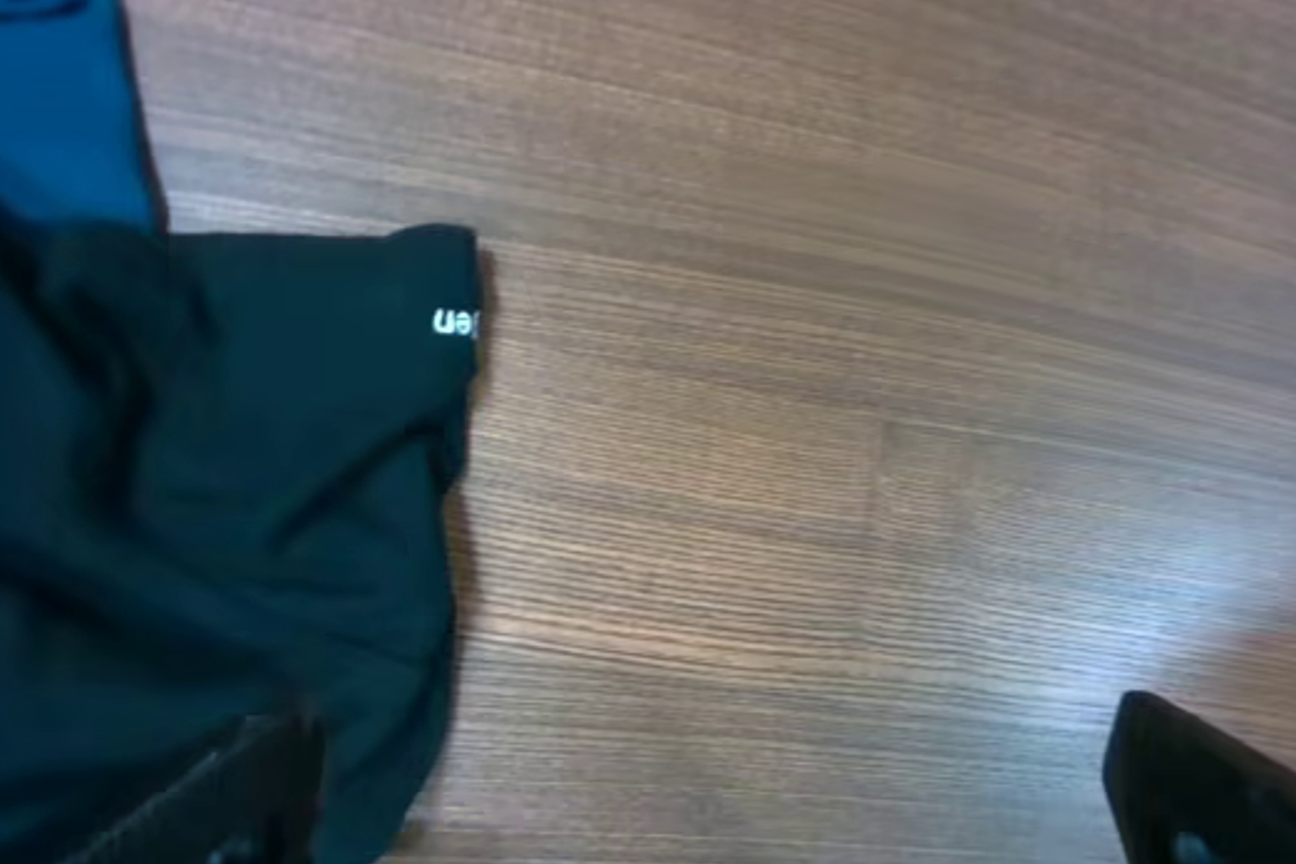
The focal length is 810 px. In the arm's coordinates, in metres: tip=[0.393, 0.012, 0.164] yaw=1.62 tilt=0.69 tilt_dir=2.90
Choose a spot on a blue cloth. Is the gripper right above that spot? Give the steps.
Blue cloth: pixel (36, 122)
Going straight down, the gripper lands at: (597, 653)
Offset right in the image ≈ -0.174 m
Offset up in the image ≈ 0.156 m
Image right, in the arm's axes = (cos(yaw), sin(yaw)) = (cos(1.62), sin(1.62)) = (-0.049, 0.999)
Image up, in the arm's axes = (-sin(yaw), cos(yaw)) = (-0.999, -0.049)
Move = offset right × image right + offset up × image up = -0.174 × (-0.049, 0.999) + 0.156 × (-0.999, -0.049) = (-0.147, -0.181) m
Target = tip + move = (0.393, 0.012) + (-0.147, -0.181) = (0.246, -0.169) m
Length of the move = √((-0.147)² + (-0.181)²) = 0.233 m
Lined up (within 0.02 m)? 0.233 ≥ 0.02, so no
